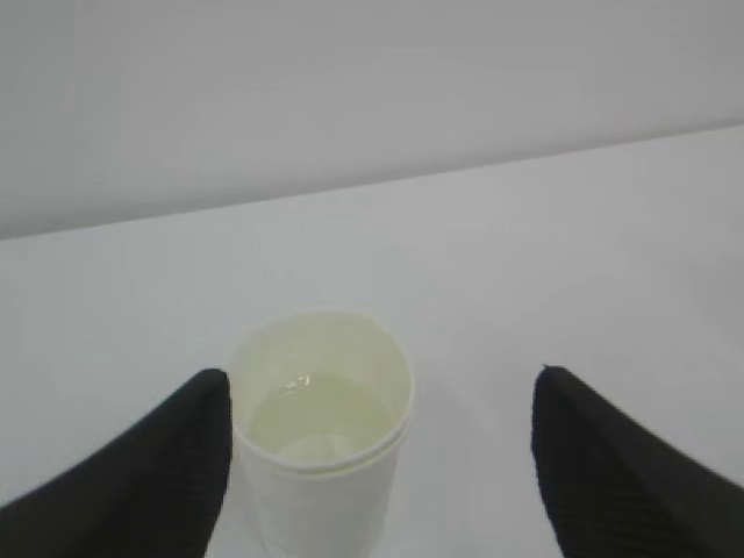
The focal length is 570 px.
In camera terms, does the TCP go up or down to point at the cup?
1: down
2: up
1

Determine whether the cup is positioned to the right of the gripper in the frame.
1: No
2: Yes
1

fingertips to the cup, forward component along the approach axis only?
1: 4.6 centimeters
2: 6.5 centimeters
1

